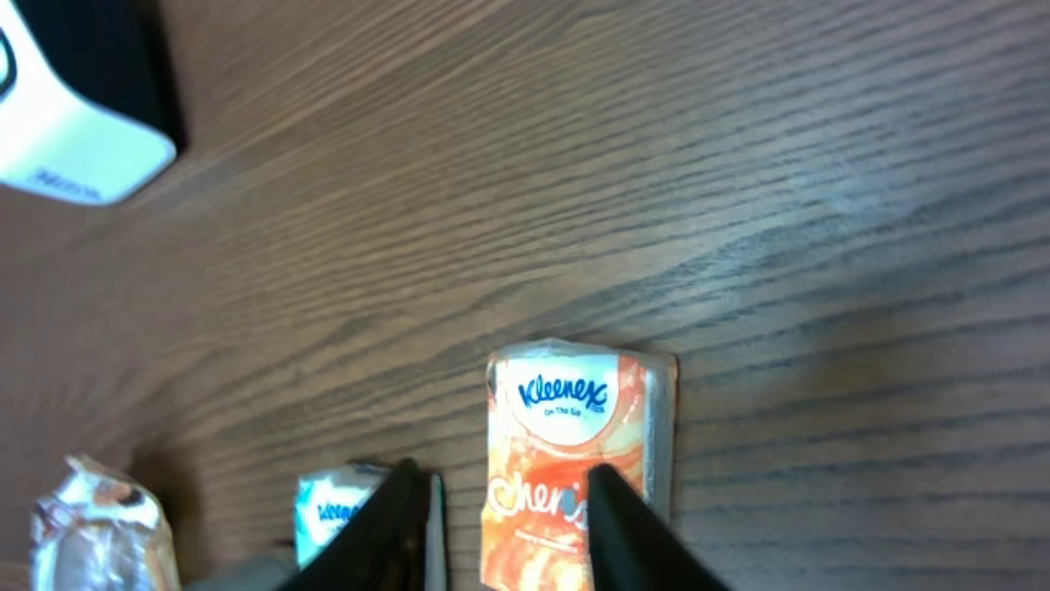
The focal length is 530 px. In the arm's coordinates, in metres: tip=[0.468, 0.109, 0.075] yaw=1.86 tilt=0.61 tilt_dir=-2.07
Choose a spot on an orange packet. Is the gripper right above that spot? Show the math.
Orange packet: at (581, 396)
Spot straight below the gripper: (598, 430)
Offset right in the picture ≈ -0.005 m
Offset up in the picture ≈ 0.008 m
Picture right, in the arm's axes = (cos(yaw), sin(yaw)) = (cos(1.86), sin(1.86)) = (-0.285, 0.958)
Picture up, in the arm's axes = (-sin(yaw), cos(yaw)) = (-0.958, -0.285)
Move = offset right * picture right + offset up * picture up = -0.005 * (-0.285, 0.958) + 0.008 * (-0.958, -0.285) = (-0.006, -0.007) m
Goal = tip + move = (0.468, 0.109) + (-0.006, -0.007) = (0.462, 0.102) m
Distance to move = sqrt((-0.006)^2 + (-0.007)^2) = 0.009 m
Lined up (within 0.02 m)? 0.009 < 0.02, so yes
